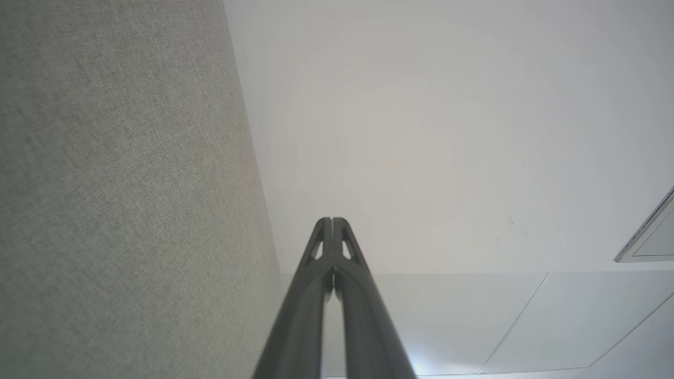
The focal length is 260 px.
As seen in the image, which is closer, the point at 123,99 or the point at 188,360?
the point at 123,99

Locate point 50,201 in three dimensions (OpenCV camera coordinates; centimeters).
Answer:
(-13.5, 1.0, 11.6)

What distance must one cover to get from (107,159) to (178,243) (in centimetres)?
8.7

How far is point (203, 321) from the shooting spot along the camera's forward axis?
0.792 feet

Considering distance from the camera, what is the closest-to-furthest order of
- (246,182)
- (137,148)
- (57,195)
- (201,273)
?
(57,195) → (137,148) → (201,273) → (246,182)

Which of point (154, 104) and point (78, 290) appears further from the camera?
point (154, 104)

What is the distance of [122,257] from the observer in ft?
0.510

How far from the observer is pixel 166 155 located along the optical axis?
19.3 centimetres

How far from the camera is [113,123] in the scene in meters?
0.149

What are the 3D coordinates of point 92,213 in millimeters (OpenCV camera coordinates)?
(-132, 18, 137)

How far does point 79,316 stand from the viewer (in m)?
0.130

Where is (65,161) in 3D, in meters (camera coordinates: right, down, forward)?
(-0.133, -0.009, 0.123)

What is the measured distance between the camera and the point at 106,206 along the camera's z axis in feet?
0.474

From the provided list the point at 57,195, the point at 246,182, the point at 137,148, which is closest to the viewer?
the point at 57,195

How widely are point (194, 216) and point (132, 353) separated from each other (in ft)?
0.345

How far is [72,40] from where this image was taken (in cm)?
12.2

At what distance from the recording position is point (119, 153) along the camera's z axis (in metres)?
0.153

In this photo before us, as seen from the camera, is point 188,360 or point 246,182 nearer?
point 188,360

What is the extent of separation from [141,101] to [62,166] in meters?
0.066

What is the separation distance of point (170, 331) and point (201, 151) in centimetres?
15.3

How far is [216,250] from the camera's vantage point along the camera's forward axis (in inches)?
10.41

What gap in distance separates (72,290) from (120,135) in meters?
0.089

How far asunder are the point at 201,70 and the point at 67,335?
225mm
